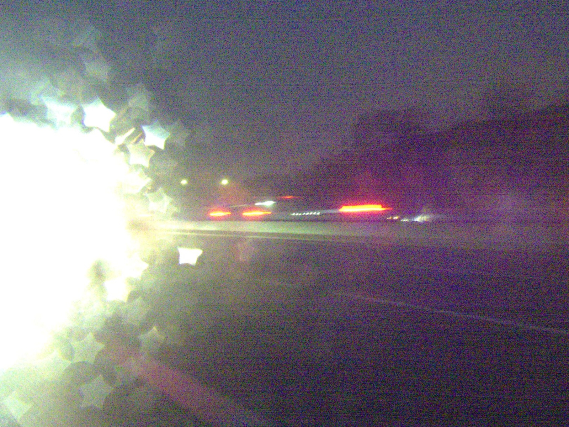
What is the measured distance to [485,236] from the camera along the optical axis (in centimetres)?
1293

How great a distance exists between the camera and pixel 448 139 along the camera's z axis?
51313 mm

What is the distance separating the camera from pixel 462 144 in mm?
49556

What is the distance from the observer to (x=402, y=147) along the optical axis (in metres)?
59.5

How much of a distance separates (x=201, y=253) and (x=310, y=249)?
13.8 feet

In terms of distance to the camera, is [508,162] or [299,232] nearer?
[299,232]

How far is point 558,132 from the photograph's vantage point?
40671 mm

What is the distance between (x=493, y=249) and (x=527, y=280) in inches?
222

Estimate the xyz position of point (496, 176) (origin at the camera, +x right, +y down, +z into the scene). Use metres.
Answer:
(23.59, -3.99, 41.48)

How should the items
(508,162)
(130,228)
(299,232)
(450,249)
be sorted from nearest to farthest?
(450,249) < (299,232) < (130,228) < (508,162)

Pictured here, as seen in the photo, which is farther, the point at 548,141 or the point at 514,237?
the point at 548,141

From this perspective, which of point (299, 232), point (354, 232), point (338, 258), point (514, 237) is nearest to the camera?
point (338, 258)

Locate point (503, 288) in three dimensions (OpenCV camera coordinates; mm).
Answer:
(4030, 1341, 6883)

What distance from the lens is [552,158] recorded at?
116 feet

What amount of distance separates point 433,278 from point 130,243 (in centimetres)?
1601

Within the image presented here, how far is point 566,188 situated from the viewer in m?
34.7

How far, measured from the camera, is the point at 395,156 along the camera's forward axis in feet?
201

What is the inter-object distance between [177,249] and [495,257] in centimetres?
1141

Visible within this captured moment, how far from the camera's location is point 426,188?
45463 mm

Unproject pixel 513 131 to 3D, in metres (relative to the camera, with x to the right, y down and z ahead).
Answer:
(26.94, -9.48, 43.91)

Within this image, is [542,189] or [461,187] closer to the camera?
[542,189]

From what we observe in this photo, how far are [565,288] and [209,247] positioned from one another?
39.2 feet

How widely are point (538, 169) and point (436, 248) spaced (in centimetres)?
3126
